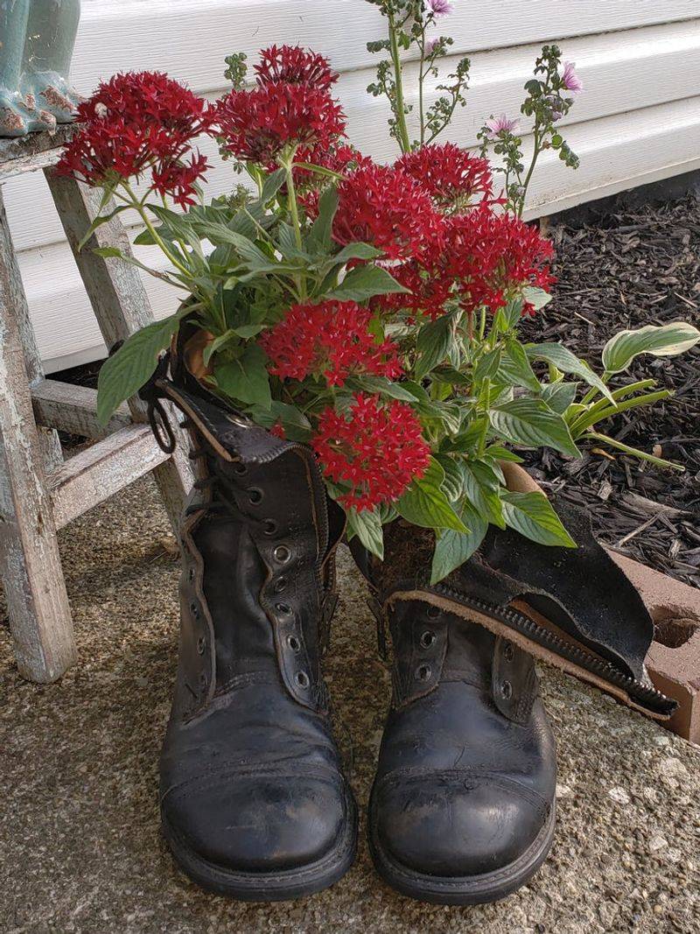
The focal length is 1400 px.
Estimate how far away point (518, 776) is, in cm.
81.8
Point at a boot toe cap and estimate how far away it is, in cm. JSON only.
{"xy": [259, 822], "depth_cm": 78.0}
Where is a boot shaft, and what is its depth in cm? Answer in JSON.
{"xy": [253, 558], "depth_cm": 85.4}
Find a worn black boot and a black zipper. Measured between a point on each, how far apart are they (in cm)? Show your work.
Worn black boot: pixel (253, 670), depth ≈ 84.9 cm
Black zipper: pixel (565, 651), depth ≈ 87.0 cm
Gap across the image ≈ 19.4 cm
Depth gap = 87.0 - 84.9 = 2.1 cm
Straight-line distance = sqrt(gap across the image^2 + depth gap^2) = sqrt(19.4^2 + 2.1^2) = 19.5 cm
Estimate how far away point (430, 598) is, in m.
0.859
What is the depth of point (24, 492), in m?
0.946
